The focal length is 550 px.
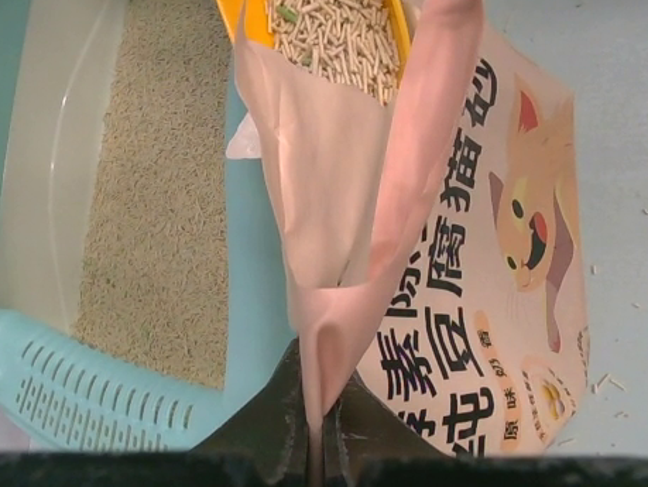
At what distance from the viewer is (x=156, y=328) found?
492mm

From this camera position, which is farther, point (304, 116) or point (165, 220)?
point (165, 220)

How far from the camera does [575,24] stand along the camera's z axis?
1.159 ft

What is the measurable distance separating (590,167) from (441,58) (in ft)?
0.914

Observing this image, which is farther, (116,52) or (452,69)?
(116,52)

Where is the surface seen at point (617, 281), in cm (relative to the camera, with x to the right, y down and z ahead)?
(17.9, 2.3, 33.3)

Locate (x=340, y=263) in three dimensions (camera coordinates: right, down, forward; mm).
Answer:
(3, 4, 105)

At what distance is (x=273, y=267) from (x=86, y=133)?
32.5 cm

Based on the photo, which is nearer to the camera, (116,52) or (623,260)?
(623,260)

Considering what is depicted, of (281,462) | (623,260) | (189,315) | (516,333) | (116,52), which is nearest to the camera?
(281,462)

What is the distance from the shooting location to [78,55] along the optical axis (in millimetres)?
512

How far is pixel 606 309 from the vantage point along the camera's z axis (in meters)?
0.335

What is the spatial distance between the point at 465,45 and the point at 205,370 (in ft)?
1.332

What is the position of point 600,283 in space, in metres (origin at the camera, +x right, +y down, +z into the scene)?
(0.171, 0.025, 0.337)

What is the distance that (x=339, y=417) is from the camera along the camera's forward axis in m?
0.091

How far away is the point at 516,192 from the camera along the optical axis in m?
0.223

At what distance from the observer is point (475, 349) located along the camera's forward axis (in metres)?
0.192

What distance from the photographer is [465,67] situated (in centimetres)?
10.7

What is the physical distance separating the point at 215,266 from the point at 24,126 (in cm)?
20.6

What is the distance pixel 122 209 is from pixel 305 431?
0.477 m

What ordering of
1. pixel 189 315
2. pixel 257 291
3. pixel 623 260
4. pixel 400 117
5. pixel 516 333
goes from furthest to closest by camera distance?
pixel 189 315 > pixel 623 260 > pixel 257 291 > pixel 516 333 > pixel 400 117

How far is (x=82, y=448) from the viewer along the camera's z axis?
1.275 feet

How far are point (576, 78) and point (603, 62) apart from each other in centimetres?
1.7
